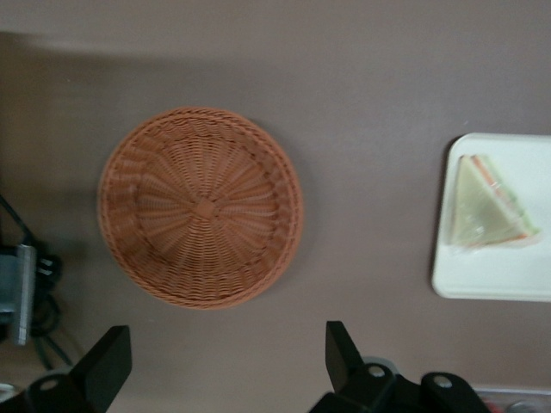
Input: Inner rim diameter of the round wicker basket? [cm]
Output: approx. 28 cm
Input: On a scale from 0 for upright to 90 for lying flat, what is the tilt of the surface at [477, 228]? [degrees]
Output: approx. 90°
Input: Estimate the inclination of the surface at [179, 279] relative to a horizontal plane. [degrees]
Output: approx. 43°
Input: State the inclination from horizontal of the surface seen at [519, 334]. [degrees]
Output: approx. 0°
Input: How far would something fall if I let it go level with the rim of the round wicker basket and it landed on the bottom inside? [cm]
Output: approx. 5 cm
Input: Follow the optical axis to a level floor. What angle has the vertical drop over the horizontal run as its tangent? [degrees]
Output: approx. 81°
